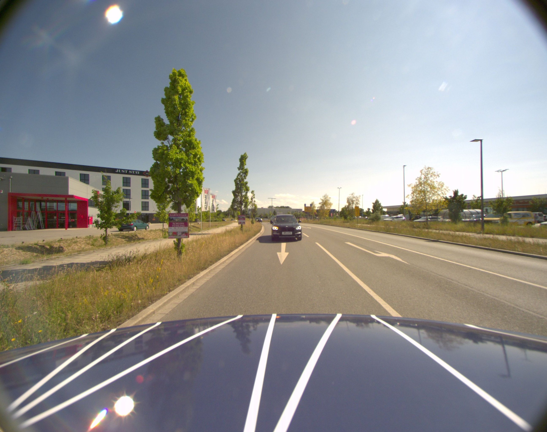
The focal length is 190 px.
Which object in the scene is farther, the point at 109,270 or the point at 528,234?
the point at 528,234

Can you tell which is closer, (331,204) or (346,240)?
(346,240)

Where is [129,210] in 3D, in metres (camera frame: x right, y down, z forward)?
(-38.71, -2.13, 51.30)

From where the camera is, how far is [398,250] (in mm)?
8743

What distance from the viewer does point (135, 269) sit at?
5585 millimetres

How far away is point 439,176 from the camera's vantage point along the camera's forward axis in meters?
21.4

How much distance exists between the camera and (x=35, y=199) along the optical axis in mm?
25412

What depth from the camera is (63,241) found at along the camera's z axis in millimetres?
14318

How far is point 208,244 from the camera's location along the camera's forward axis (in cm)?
994

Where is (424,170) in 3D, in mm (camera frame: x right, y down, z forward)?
(17557, -5629, 22574)

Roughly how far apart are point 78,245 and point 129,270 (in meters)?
14.2

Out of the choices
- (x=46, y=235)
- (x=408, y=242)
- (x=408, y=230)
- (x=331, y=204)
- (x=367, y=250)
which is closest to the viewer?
(x=367, y=250)

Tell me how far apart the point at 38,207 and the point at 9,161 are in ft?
103

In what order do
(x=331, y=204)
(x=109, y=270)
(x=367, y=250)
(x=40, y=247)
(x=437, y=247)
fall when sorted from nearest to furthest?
(x=109, y=270) < (x=367, y=250) < (x=437, y=247) < (x=40, y=247) < (x=331, y=204)

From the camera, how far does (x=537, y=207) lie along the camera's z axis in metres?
43.0

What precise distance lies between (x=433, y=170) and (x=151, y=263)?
27993 millimetres

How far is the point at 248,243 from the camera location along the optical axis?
439 inches

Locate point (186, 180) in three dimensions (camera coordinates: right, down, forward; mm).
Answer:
(-2815, -1194, 6127)

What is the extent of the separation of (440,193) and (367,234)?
12.1 metres

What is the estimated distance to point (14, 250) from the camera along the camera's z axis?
1129cm

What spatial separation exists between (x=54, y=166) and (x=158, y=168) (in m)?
62.1

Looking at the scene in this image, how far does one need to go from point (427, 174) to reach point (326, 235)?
1618 cm

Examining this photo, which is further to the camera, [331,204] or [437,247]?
[331,204]
